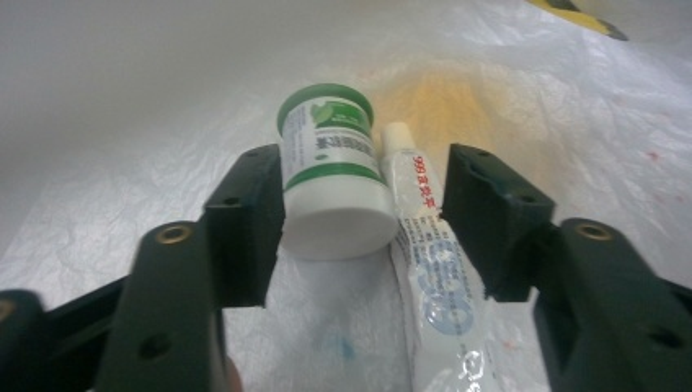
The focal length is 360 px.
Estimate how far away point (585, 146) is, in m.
0.17
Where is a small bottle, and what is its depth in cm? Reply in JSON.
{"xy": [340, 224], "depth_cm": 11.4}
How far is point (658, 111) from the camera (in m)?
0.19
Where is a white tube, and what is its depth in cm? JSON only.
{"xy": [452, 365], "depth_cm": 11.0}
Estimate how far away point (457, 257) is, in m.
0.12
